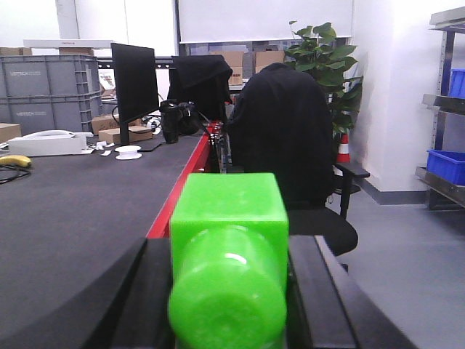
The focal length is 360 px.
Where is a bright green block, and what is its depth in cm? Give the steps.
Pixel: (229, 211)
Edges: (171, 259), (287, 262)
Apparent span = sqrt((287 - 171)^2 + (262 - 259)^2) = 116 px
Actual span: about 2.9 cm
Distance = focal length * actual span / apparent span = 360 * 2.9 / 116 = 9.0 cm
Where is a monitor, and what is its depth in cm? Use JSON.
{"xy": [134, 81], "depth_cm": 167.1}
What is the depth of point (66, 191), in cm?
116.5
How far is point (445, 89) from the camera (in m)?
2.634
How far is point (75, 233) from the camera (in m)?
0.865
